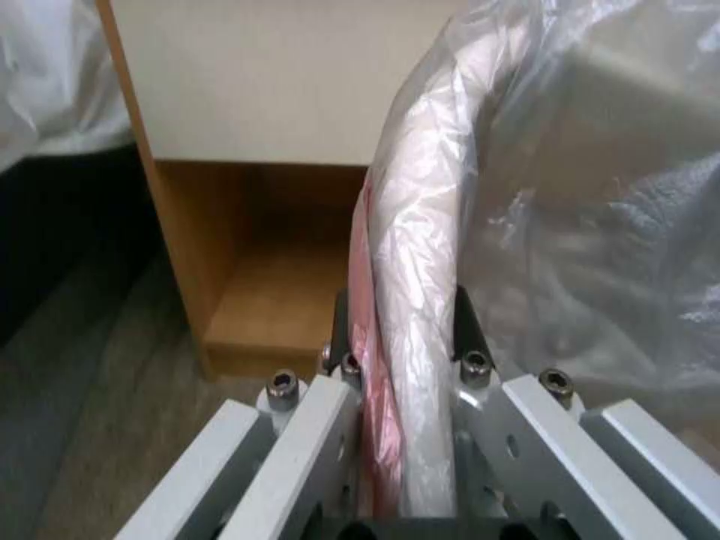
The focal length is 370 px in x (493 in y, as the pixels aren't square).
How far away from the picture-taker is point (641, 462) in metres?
0.07

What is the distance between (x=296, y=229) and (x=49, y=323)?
1.240 ft

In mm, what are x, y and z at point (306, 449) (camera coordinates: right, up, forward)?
(-11, -28, 75)

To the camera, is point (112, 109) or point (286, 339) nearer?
point (112, 109)

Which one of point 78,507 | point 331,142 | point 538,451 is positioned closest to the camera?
point 538,451

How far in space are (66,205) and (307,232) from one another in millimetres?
368

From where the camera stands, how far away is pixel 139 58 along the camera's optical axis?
34.3 cm

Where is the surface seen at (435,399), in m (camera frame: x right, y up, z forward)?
(0.019, -0.026, 0.094)

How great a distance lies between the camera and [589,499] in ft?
0.20

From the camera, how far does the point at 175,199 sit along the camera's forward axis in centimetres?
43.4

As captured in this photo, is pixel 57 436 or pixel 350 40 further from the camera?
pixel 57 436

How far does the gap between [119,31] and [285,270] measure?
0.35m

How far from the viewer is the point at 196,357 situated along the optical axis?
1.904ft

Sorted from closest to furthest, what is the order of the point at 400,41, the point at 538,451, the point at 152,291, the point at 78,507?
the point at 538,451 < the point at 400,41 < the point at 78,507 < the point at 152,291

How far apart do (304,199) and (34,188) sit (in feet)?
1.48

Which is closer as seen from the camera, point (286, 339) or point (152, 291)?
point (286, 339)

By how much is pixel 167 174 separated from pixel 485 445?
425mm

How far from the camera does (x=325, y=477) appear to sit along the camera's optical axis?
0.261 ft

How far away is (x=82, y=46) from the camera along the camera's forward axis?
0.37 metres

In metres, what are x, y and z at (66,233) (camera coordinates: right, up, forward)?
(-0.329, 0.028, 0.408)

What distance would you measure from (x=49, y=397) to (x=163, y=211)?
252 millimetres

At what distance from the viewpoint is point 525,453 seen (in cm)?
7.8

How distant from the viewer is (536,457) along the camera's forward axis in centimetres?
7.5
